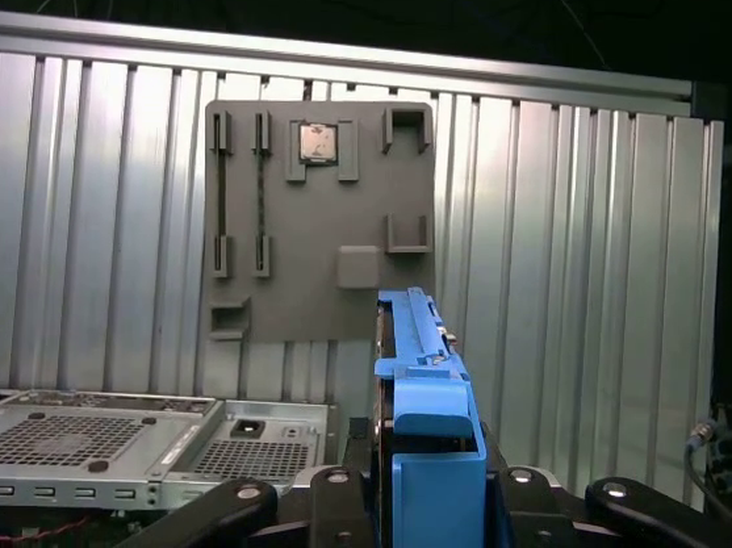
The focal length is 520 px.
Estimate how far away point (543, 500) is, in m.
0.102
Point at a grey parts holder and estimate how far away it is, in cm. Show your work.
Position in the image: (320, 187)
Endpoints: (317, 339), (319, 102)
Size in pixels = sqrt((319 - 317)^2 + (339 - 102)^2) = 237 px
Physical size: about 21.7 cm
Distance from the camera = focal length * physical size / size in pixels = 520 * 21.7 / 237 = 47.6 cm
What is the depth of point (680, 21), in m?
1.437
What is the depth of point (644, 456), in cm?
50.9
